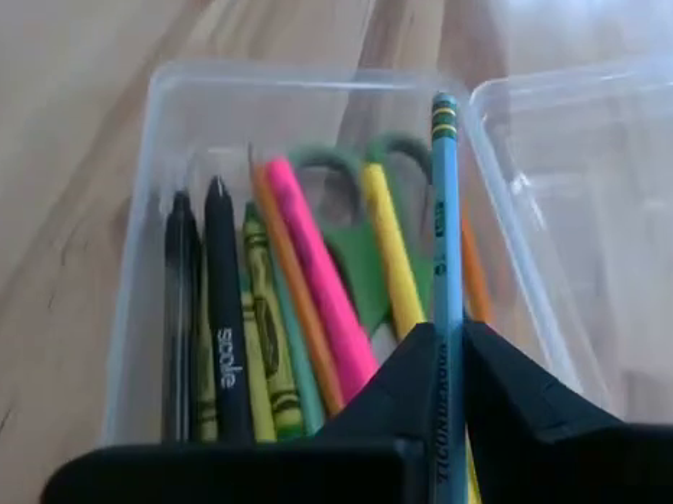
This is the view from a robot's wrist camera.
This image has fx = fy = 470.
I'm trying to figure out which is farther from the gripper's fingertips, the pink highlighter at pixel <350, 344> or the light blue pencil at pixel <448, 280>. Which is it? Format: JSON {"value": "pink highlighter"}
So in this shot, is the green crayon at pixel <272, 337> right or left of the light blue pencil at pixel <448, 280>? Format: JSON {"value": "left"}
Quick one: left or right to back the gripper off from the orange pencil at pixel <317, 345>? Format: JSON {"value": "right"}
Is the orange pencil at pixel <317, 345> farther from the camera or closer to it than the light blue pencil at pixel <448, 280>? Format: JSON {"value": "farther"}
